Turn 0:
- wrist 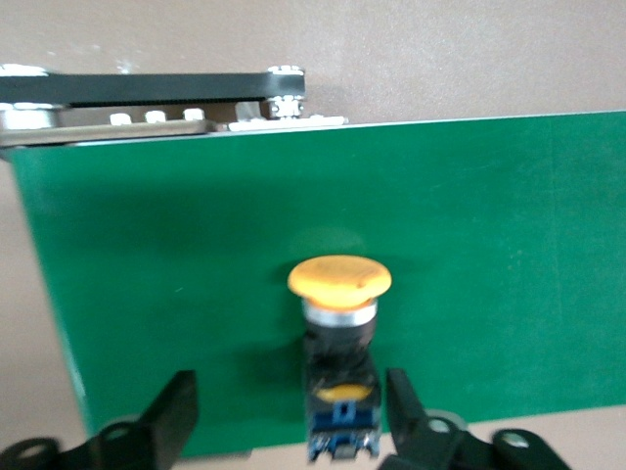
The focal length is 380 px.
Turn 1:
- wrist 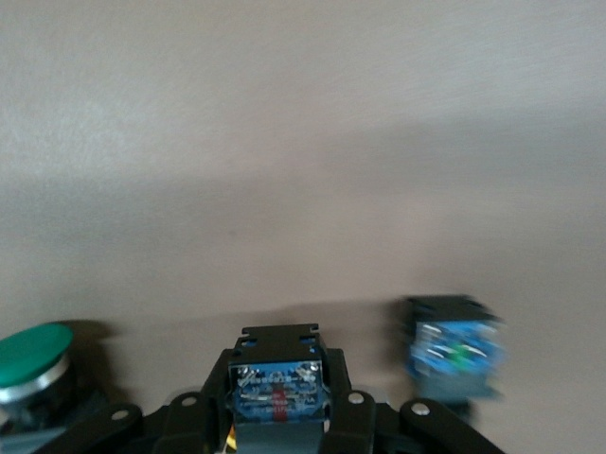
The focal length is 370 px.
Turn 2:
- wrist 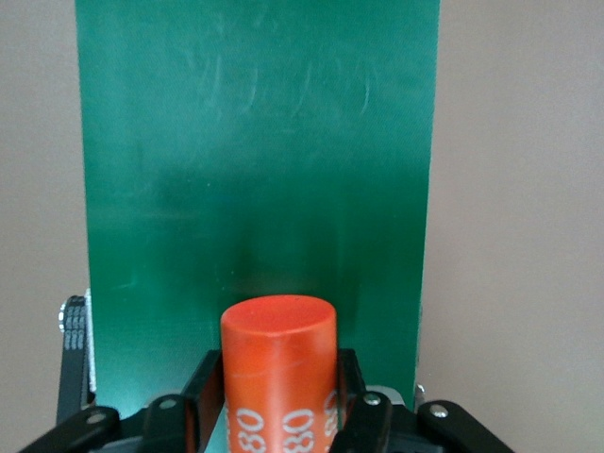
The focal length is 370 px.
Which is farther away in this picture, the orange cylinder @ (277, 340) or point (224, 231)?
Point (224, 231) is further away.
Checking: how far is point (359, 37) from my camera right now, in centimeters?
It's about 15.1 cm away.
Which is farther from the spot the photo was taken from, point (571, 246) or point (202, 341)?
It's point (571, 246).
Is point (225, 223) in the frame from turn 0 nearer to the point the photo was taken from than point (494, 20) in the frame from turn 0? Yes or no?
yes
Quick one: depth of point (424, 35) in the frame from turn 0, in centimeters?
Roughly 20.7 cm from the viewpoint.
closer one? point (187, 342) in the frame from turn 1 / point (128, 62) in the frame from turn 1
Point (128, 62) in the frame from turn 1 is closer to the camera.
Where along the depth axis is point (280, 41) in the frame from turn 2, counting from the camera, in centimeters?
14.8 cm.
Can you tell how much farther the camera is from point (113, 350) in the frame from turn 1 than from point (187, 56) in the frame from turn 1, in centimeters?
3.3 cm farther.
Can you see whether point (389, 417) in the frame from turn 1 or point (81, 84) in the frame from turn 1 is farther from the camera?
Point (81, 84) in the frame from turn 1 is further.
